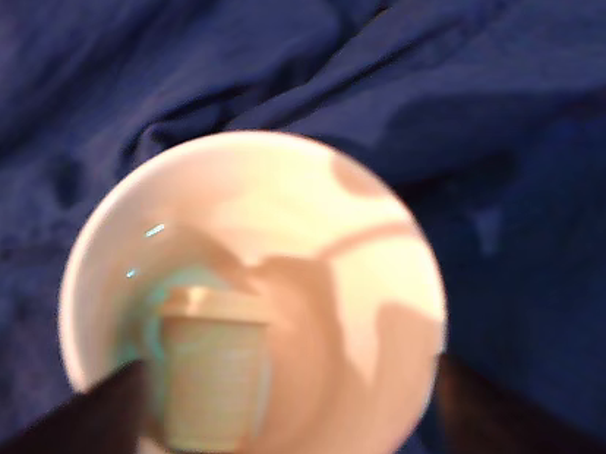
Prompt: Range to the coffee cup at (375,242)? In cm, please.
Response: 15.5 centimetres.

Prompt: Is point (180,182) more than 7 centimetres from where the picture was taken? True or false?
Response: True.

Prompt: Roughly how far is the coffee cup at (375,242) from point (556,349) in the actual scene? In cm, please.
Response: 11.0 centimetres.

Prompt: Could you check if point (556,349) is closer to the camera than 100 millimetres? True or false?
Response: False.

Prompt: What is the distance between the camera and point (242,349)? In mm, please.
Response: 181 millimetres.

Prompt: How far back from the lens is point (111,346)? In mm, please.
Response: 147 millimetres.

